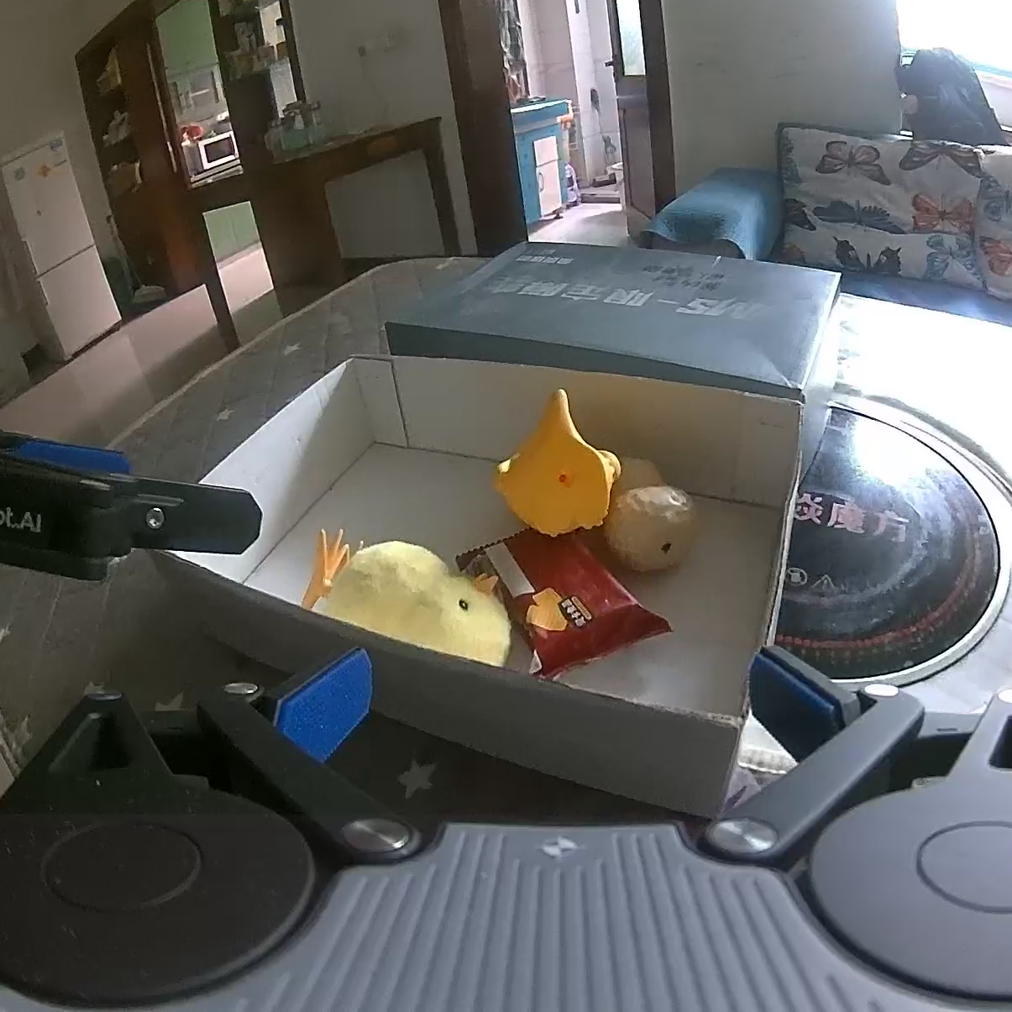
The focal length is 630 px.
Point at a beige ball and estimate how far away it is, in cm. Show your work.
Pixel: (653, 521)
Endpoints: (603, 534), (696, 522)
Size in pixels = √((696 − 603)² + (534 − 522)²) = 94 px
Physical size ≈ 4.3 cm
Depth = focal length × physical size / size in pixels = 630 × 4.3 / 94 = 28.8 cm
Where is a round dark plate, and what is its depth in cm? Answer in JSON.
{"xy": [892, 558], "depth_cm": 29.1}
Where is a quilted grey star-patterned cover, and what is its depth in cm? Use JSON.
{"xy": [999, 395], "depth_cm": 39.7}
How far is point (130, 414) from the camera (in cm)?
212.9
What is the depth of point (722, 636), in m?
0.264
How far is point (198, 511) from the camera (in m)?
0.150
